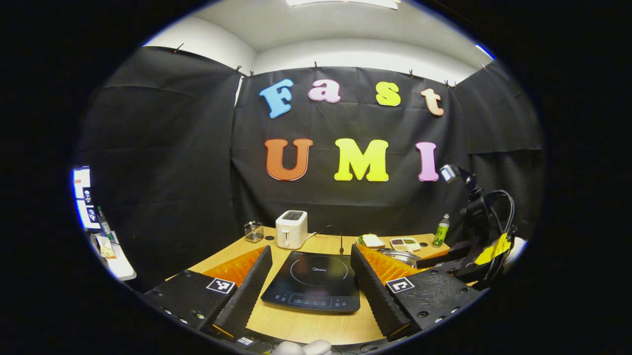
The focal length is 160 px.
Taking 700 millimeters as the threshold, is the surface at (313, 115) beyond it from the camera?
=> Yes.
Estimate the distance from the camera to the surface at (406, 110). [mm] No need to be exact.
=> Approximately 894 millimeters.
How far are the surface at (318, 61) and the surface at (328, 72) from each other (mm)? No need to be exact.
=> My estimate is 224 millimeters.
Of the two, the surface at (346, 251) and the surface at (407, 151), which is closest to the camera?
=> the surface at (346, 251)
